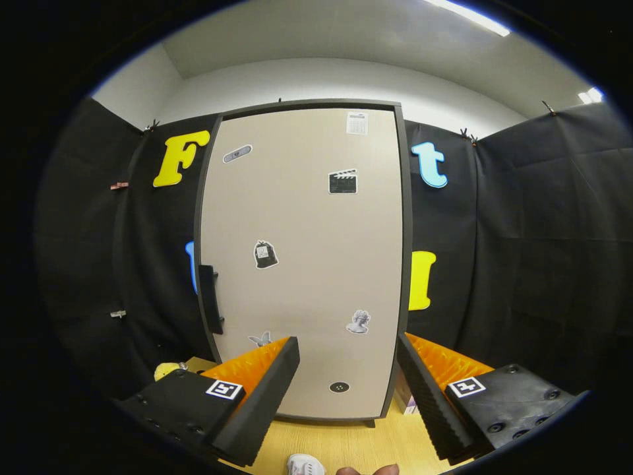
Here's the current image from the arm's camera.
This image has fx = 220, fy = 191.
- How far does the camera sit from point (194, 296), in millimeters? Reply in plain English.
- The estimated depth of point (194, 296) from the camera is 793 mm.
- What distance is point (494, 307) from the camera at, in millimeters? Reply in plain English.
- Point (494, 307) sits 678 mm from the camera.
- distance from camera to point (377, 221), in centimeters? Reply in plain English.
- From the viewpoint of this photo, point (377, 221) is 34.8 cm away.
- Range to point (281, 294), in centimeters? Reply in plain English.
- The distance from the camera to point (281, 294) is 36.3 cm.
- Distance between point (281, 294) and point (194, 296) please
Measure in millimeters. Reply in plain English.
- Measured in 3D, the distance from point (281, 294) to point (194, 296) is 660 mm.
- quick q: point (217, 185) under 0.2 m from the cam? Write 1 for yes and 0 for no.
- 0
